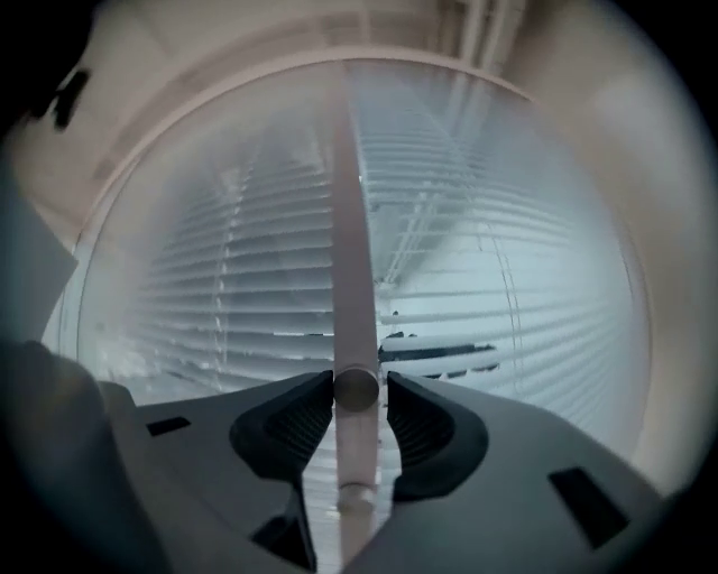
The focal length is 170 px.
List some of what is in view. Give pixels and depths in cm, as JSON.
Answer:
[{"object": "wand", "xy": [352, 280], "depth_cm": 12.2}]

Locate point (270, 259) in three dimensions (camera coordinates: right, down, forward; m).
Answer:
(-0.096, -0.030, 0.169)

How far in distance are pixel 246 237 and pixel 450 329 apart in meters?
0.243

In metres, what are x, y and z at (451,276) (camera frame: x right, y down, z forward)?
(0.090, -0.011, 0.154)

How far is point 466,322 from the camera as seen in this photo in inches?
5.58

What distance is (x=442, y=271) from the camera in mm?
156

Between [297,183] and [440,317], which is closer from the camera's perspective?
[440,317]

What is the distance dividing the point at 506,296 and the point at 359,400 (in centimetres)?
17.1

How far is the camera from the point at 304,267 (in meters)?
0.166

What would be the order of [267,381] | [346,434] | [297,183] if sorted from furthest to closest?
[297,183] > [267,381] > [346,434]

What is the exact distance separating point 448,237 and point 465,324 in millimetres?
91

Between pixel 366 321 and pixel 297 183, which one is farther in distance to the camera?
pixel 297 183

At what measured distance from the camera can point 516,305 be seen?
0.457 feet

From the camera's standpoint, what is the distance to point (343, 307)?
11.9 cm

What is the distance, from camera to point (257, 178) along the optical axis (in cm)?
20.2

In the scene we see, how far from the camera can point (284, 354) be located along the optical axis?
0.146 m

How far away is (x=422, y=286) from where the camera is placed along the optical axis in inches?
6.04
